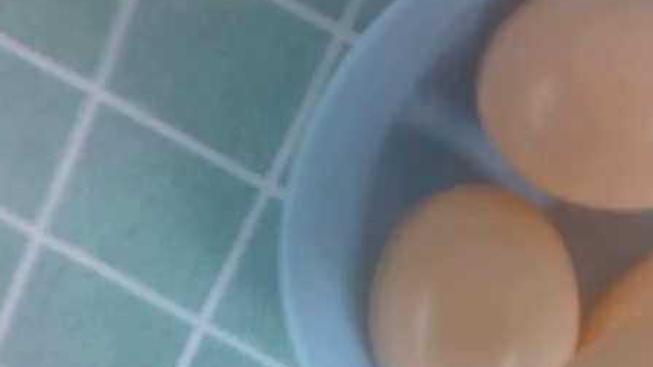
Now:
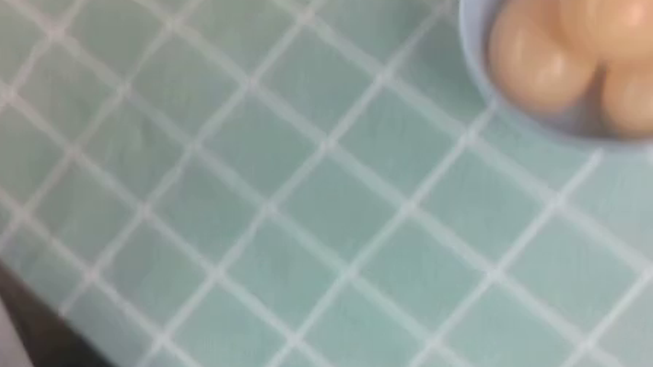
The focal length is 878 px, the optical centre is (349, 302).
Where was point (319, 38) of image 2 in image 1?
[80, 279]
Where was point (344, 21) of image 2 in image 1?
[110, 244]
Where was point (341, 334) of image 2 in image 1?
out of view
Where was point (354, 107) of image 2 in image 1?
out of view
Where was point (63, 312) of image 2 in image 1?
out of view
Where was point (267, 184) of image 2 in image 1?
out of view
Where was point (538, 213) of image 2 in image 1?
out of view
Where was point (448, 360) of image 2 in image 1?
out of view
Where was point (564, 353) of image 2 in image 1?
out of view
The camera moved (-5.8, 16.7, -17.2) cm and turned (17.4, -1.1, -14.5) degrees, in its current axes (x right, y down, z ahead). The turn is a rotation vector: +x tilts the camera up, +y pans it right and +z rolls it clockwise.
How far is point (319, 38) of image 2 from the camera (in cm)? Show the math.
Same point in image 1: (80, 279)
Lens distortion: small
Corrected for the turn = (80, 279) rotated by (-17.4, 1.1, 14.5) degrees = (72, 481)
Disparity in y = 481 - 38 = 443 px
Pixels from centre = 481 - 302 = 179 px
Depth = (focal length * move down - pixels from centre * move ahead) / disparity = (878 * 16.7 - 179 * (-17.2)) / 443 = (14662.6 - (-3078.8)) / 443 = 17741.4 / 443 = 40.0 cm
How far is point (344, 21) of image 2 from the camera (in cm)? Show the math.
Same point in image 1: (110, 244)
Lens distortion: small
Corrected for the turn = (110, 244) rotated by (-17.4, 1.1, 14.5) degrees = (113, 454)
Disparity in y = 454 - 21 = 433 px
Pixels from centre = 454 - 302 = 152 px
Depth = (focal length * move down - pixels from centre * move ahead) / disparity = (878 * 16.7 - 152 * (-17.2)) / 433 = (14662.6 - (-2614.4)) / 433 = 17277 / 433 = 39.9 cm
